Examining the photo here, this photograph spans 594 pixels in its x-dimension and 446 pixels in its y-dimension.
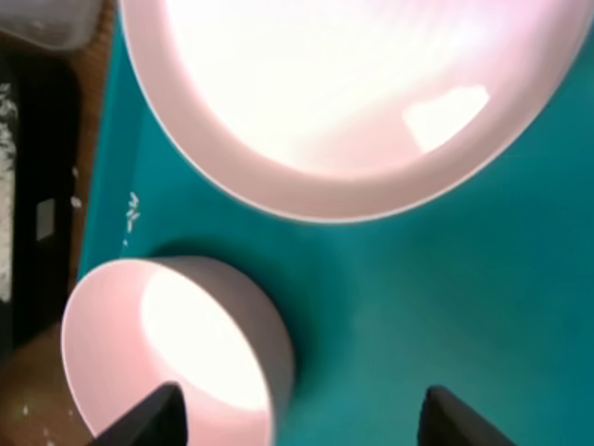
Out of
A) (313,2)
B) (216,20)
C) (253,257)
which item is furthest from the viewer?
(253,257)

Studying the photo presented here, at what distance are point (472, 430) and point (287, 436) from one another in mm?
200

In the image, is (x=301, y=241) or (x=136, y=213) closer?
(x=301, y=241)

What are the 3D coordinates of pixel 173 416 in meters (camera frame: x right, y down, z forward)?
(-0.022, 0.034, 0.086)

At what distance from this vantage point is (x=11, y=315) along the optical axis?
0.278m

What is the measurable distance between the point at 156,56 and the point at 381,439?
8.07 inches

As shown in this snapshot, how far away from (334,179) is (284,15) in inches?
2.77

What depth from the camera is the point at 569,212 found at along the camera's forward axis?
0.176 meters

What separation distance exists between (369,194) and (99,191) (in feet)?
0.492

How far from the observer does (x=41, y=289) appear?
284mm

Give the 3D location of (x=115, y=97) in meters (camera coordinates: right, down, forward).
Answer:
(-0.089, -0.062, 0.242)

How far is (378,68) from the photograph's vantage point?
0.622ft

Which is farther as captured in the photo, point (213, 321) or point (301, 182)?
point (213, 321)

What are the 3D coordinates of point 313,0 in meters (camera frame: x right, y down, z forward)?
(0.007, -0.088, 0.196)

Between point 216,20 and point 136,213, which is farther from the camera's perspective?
point 136,213

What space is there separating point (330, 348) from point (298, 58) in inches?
5.16

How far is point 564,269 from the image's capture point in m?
0.181

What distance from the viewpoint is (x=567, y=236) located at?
17.8 centimetres

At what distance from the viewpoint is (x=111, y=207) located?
0.866 ft

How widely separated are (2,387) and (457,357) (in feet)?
1.100

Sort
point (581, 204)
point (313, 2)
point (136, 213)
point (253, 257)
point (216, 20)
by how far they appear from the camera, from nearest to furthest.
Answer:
point (581, 204) → point (313, 2) → point (216, 20) → point (253, 257) → point (136, 213)

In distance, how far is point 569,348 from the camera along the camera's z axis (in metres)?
0.186

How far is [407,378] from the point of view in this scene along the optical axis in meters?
0.217
